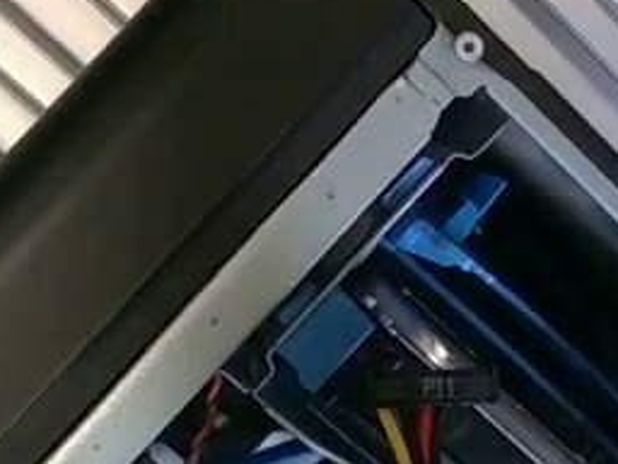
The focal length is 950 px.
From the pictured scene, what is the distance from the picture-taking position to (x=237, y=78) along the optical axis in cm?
15.3

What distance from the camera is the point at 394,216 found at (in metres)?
0.17

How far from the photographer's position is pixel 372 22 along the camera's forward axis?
15.2cm

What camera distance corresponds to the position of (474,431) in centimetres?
18.7

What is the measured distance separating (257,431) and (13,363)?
0.09m

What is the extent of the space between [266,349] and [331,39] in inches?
2.35

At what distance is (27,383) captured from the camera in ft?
0.52

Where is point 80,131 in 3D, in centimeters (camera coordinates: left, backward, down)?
(3.7, -15.6, -1.6)

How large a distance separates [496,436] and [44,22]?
0.683 ft

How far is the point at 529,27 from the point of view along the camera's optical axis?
0.33 meters

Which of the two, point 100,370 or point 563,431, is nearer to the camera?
point 100,370

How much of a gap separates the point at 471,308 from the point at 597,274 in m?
0.03

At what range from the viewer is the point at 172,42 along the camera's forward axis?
0.506ft

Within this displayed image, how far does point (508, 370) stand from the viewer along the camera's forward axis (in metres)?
0.22

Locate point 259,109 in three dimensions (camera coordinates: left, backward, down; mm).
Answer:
(8, -154, -20)

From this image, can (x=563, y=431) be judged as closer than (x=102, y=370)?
No
